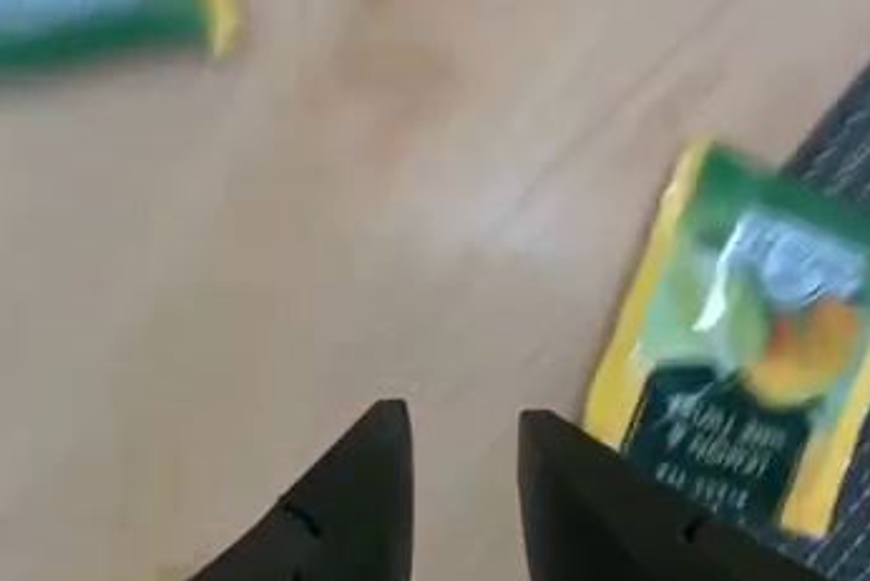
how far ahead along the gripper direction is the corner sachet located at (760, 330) Approximately 0.080 meters.
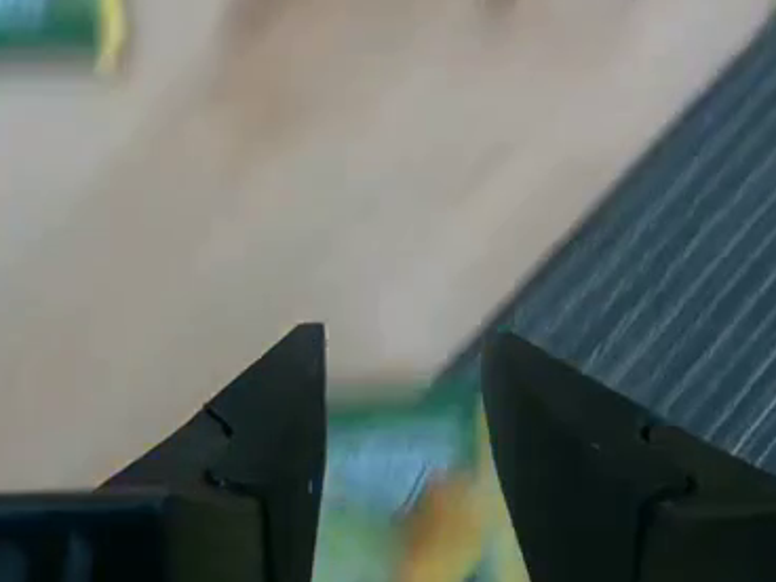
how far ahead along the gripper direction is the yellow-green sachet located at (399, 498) Approximately 0.036 meters.
